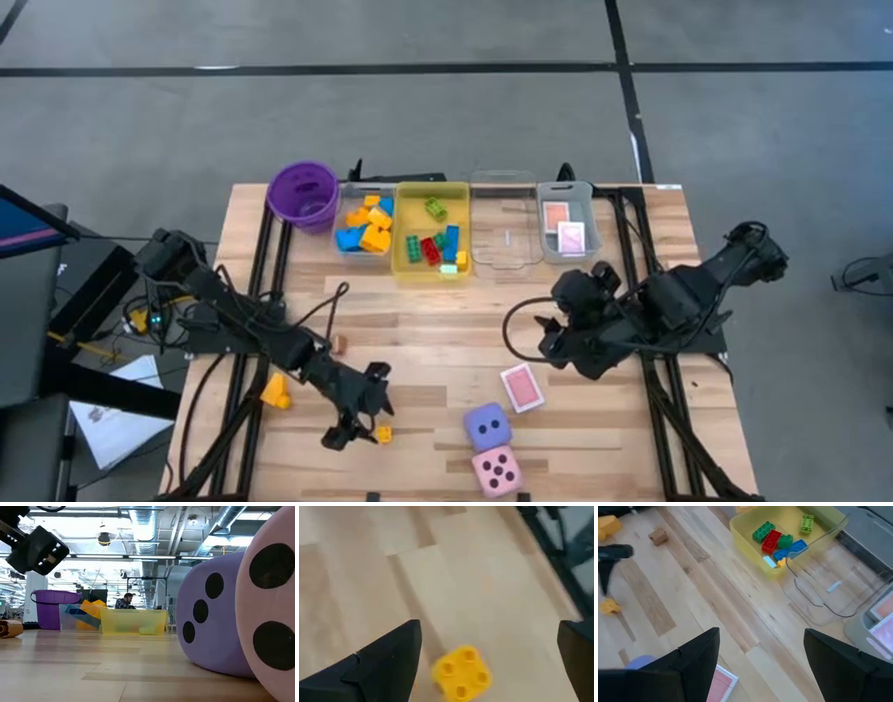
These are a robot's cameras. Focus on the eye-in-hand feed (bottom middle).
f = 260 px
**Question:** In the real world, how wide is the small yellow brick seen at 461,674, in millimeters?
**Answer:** 33 mm

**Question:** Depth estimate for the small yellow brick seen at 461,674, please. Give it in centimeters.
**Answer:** 16.4 cm

